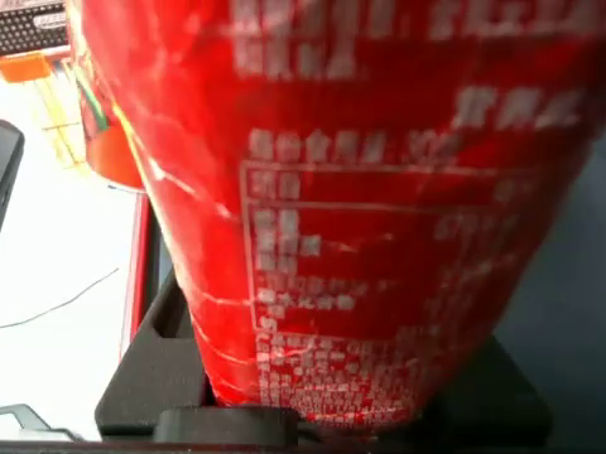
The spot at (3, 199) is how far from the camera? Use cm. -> 41.4 centimetres from the camera.
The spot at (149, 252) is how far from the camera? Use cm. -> 22.2 centimetres from the camera.
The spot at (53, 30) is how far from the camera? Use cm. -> 64.9 centimetres from the camera.
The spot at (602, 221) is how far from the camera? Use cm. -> 26.5 centimetres from the camera.
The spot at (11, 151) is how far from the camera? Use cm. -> 44.7 centimetres from the camera.
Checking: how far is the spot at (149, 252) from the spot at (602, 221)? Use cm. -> 27.2 centimetres or so.
